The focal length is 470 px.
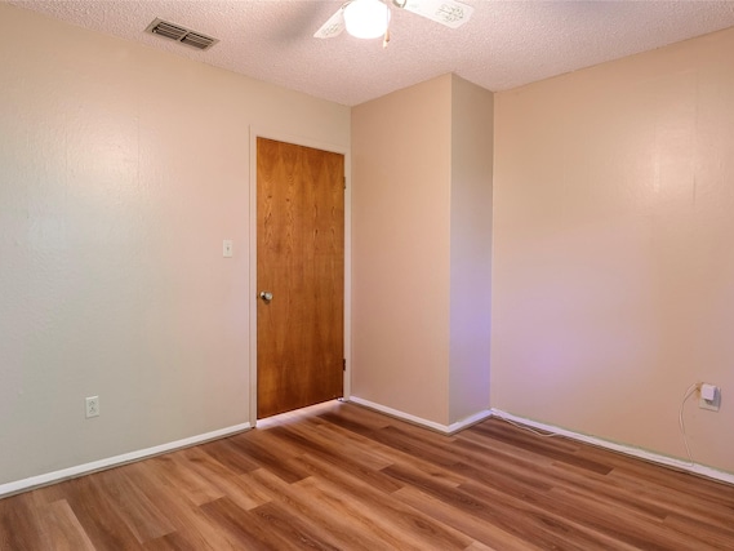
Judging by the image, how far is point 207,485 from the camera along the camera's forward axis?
2.43 meters

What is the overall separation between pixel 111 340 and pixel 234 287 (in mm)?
797

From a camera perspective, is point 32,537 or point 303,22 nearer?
point 32,537

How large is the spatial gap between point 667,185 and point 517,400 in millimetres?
1711

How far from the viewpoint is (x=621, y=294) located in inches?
113

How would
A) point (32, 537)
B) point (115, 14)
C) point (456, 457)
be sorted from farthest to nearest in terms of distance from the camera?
point (456, 457)
point (115, 14)
point (32, 537)

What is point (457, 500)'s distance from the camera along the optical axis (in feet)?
7.55

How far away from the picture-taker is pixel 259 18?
238 cm

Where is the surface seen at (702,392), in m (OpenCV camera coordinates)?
(1.83, 0.64, 2.55)

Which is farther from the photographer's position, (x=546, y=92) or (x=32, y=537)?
(x=546, y=92)

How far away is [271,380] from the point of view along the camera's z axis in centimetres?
340

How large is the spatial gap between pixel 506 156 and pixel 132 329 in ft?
9.01

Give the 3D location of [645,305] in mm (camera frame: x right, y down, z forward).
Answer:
(1653, 176, 2767)

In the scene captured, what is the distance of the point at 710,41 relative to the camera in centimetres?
251

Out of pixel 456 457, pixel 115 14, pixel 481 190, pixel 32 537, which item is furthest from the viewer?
pixel 481 190

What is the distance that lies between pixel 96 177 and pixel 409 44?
1.89m

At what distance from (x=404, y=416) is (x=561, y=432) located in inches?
42.3

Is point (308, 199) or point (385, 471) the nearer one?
point (385, 471)

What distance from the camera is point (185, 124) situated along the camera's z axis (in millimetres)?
2880

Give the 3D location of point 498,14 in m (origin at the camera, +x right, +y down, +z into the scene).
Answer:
(0.65, -1.29, 2.31)

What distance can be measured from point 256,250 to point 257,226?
0.17m

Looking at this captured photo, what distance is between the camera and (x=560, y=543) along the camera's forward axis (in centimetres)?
195

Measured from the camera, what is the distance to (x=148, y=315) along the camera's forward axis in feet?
9.07
